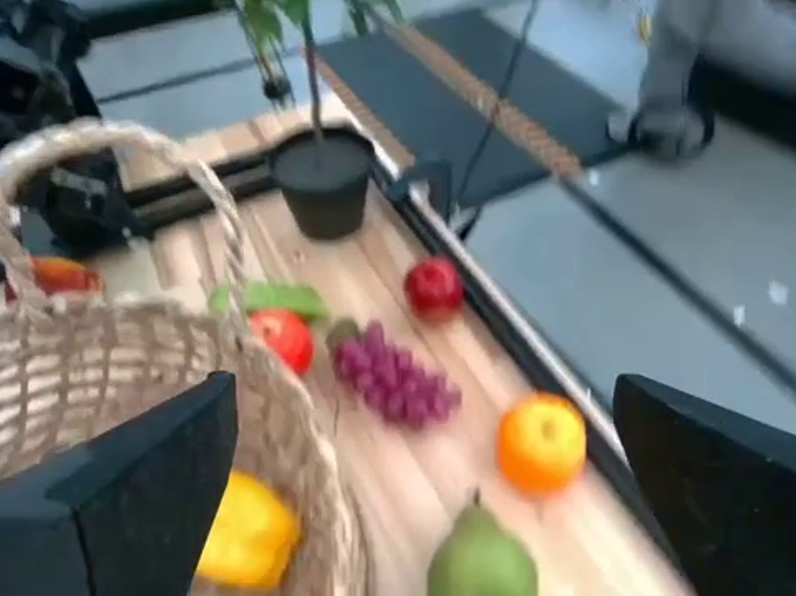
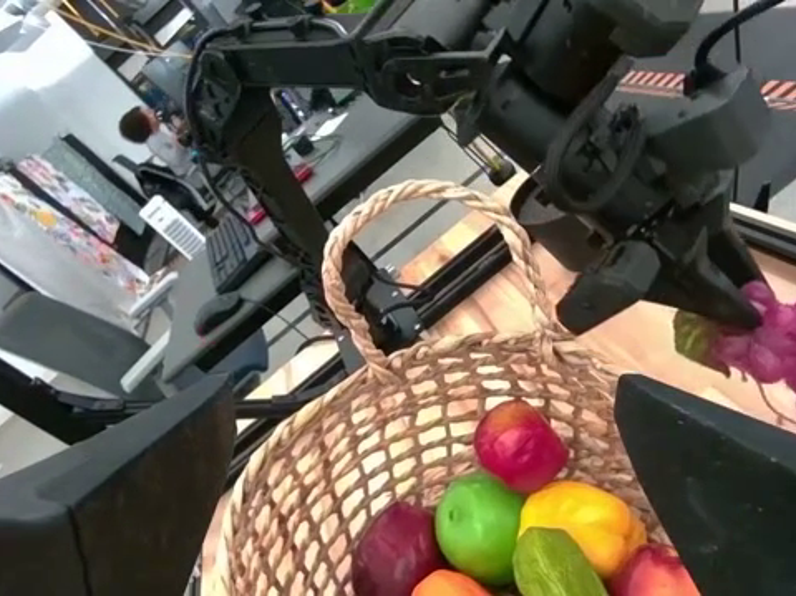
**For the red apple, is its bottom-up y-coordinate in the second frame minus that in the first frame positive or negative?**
negative

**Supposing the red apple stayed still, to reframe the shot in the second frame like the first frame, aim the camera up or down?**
down

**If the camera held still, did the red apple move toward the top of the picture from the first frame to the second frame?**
no

